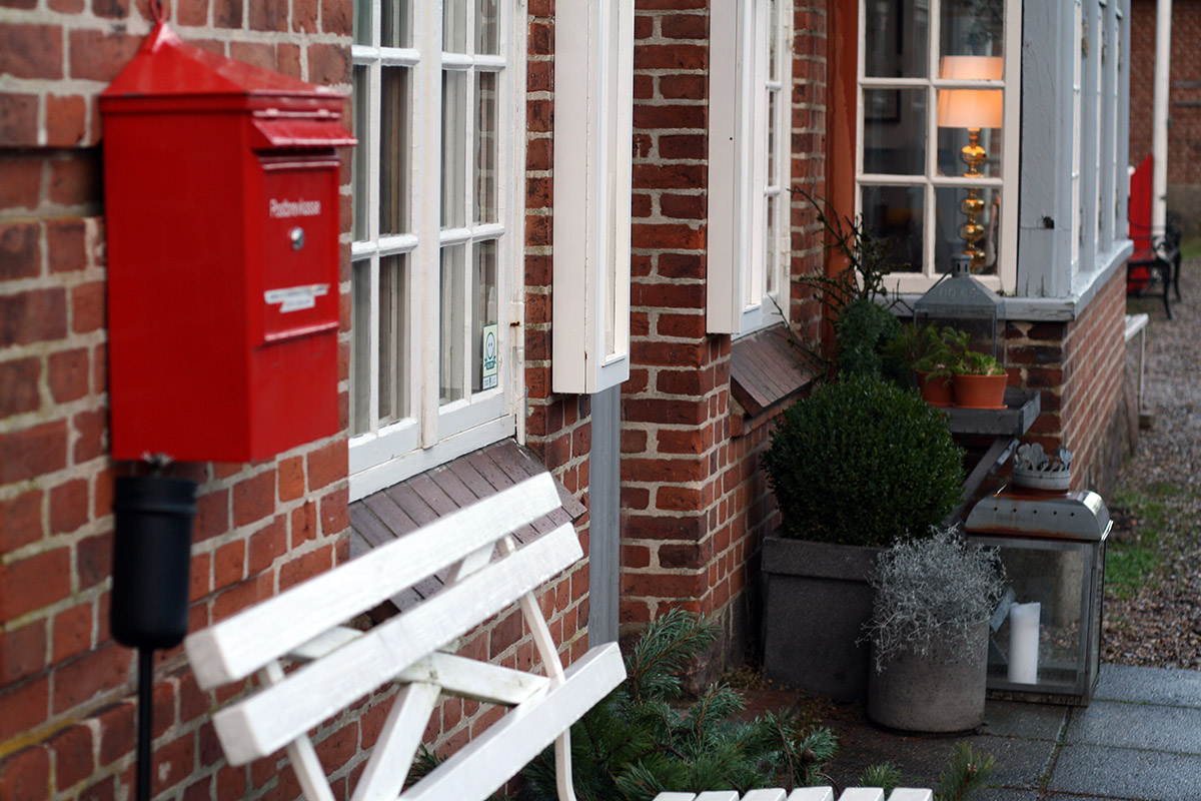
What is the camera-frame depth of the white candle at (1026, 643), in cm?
560.9
